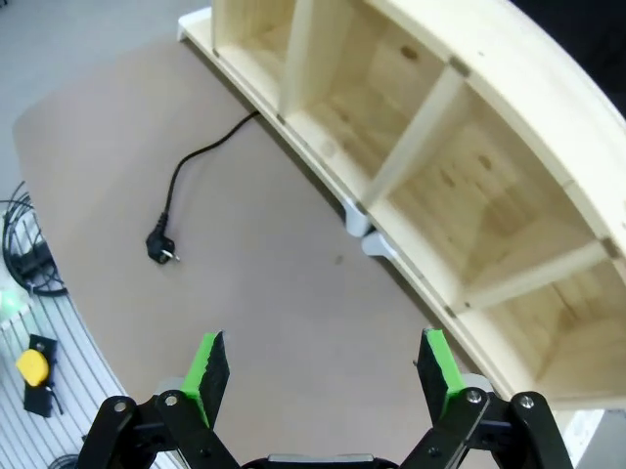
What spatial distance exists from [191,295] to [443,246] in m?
0.360

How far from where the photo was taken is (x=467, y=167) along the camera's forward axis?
513 mm

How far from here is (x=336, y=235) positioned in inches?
20.93

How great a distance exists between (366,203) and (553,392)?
38.4 centimetres

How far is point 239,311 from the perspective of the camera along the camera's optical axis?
0.466 m

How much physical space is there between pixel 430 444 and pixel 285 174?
0.510 metres

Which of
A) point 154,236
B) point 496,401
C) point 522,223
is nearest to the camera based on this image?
point 496,401

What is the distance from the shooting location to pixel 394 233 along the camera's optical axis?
476 mm

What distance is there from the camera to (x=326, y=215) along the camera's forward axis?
0.540 metres

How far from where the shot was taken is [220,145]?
1.808 feet

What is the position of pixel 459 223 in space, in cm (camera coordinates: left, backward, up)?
(-21.9, -50.3, 3.0)

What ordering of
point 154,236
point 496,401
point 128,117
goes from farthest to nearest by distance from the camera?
point 128,117 → point 154,236 → point 496,401

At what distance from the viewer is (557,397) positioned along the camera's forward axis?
0.369m

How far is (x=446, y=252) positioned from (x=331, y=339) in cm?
20.4

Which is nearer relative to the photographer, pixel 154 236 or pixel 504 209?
pixel 154 236

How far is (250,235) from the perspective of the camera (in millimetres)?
507

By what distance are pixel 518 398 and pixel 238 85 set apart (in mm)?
583

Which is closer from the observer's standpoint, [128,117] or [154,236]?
[154,236]

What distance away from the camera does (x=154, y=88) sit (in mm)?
571

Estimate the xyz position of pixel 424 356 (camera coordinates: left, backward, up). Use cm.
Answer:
(-4.2, -12.7, -4.3)

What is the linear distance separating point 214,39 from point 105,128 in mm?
245

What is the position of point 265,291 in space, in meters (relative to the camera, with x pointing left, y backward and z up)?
(0.066, -0.483, -0.067)
